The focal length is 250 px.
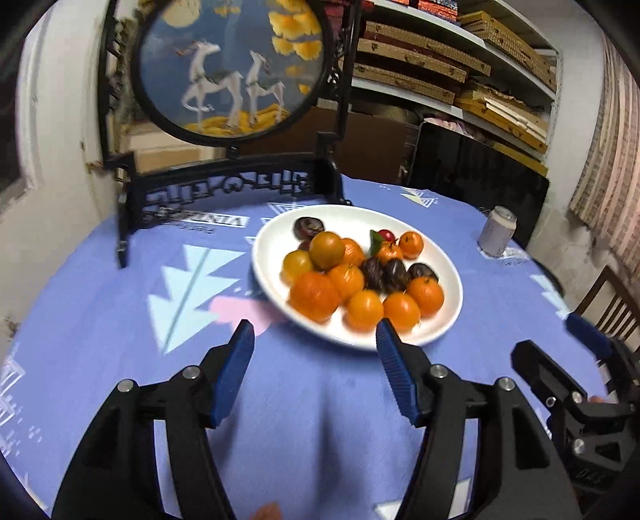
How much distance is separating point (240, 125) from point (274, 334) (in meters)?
0.29

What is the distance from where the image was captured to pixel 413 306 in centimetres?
22.0

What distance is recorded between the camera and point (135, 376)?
0.16 m

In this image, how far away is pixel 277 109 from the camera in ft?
1.06

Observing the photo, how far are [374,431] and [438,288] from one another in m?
0.16

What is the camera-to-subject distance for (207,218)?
368 mm

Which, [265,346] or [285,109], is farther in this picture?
[285,109]

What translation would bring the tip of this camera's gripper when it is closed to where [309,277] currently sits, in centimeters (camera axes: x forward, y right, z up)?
(8.4, -0.7, 2.0)

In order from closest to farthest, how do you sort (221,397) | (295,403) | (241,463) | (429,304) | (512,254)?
(221,397)
(241,463)
(295,403)
(429,304)
(512,254)

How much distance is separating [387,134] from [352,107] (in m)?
0.21

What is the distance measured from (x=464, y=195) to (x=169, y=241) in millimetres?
1221

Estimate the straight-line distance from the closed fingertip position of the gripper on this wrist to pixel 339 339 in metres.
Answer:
0.06

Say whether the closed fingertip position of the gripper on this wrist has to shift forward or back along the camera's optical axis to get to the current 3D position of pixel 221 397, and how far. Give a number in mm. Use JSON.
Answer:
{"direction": "back", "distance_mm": 61}

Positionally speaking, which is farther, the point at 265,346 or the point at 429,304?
the point at 429,304

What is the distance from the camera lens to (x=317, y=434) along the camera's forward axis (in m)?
0.15

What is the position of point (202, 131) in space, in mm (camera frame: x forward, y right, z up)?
(289, -163, 185)

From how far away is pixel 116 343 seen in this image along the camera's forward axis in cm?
17.4

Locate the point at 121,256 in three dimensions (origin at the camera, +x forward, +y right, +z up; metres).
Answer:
(0.248, -0.256, 0.007)

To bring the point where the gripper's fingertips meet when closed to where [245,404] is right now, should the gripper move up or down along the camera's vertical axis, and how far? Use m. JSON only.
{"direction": "down", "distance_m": 0.078}

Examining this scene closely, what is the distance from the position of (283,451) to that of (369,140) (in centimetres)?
114.5

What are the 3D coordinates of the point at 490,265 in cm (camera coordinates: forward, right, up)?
(38.1, 32.8, -0.7)

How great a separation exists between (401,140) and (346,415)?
45.00 inches

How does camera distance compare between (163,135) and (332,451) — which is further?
(163,135)

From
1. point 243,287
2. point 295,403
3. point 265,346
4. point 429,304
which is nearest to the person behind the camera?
point 295,403

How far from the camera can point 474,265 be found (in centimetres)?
37.1

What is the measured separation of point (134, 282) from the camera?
23.9cm

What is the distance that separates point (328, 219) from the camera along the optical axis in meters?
0.37
